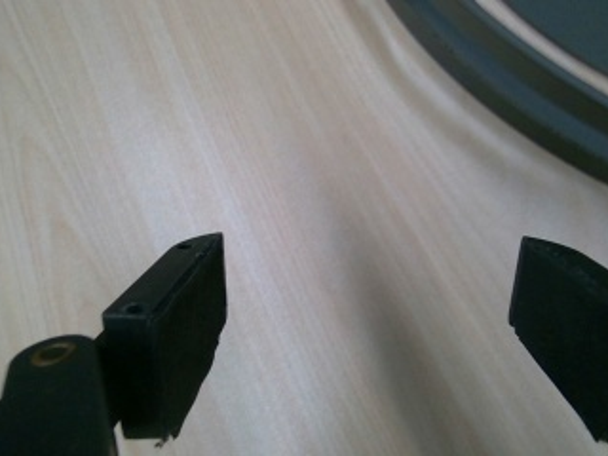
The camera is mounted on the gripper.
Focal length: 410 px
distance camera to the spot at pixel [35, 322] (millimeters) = 178
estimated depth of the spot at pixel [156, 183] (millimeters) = 174
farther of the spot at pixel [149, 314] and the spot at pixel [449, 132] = spot at pixel [449, 132]
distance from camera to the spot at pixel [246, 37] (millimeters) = 174
